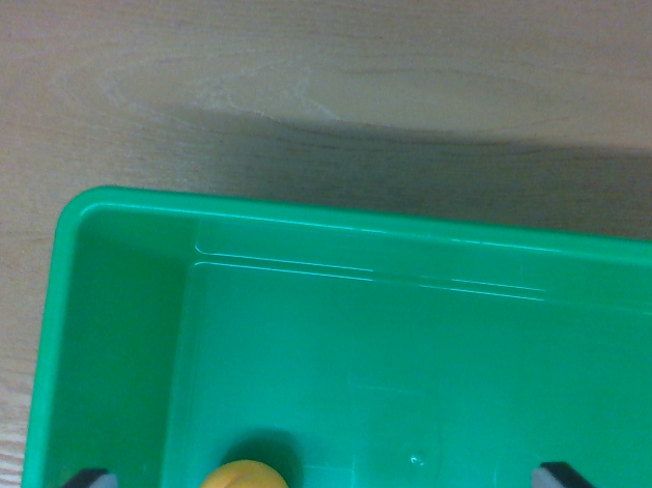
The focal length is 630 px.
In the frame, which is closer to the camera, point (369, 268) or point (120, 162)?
point (369, 268)

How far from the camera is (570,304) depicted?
419 millimetres

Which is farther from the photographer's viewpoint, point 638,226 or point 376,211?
point 638,226

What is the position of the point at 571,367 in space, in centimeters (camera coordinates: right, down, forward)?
(16.2, 8.1, 41.8)

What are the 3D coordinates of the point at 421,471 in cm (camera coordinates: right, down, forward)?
(6.4, 15.2, 42.3)

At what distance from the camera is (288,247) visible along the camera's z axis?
1.236ft

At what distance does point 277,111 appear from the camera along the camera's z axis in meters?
0.45

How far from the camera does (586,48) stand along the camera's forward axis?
429 mm

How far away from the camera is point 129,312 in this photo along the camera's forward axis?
0.38 m

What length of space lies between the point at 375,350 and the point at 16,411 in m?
0.26

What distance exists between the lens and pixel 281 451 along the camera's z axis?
0.43 m

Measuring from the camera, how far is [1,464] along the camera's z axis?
45.6 cm

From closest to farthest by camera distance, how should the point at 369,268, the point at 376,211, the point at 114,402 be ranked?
the point at 376,211 < the point at 114,402 < the point at 369,268

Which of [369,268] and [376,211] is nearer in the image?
[376,211]

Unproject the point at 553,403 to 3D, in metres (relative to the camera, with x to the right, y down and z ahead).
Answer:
(0.149, 0.105, 0.418)

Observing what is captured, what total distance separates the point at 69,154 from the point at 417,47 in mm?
256

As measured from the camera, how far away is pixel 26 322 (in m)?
0.46

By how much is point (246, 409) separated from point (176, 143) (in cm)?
19.2

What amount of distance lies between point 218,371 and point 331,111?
196 millimetres

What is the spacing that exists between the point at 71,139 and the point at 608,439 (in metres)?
0.42

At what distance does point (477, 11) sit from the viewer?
0.44 meters

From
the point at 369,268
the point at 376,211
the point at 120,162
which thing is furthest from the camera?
the point at 120,162

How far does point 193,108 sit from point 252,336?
6.53 inches
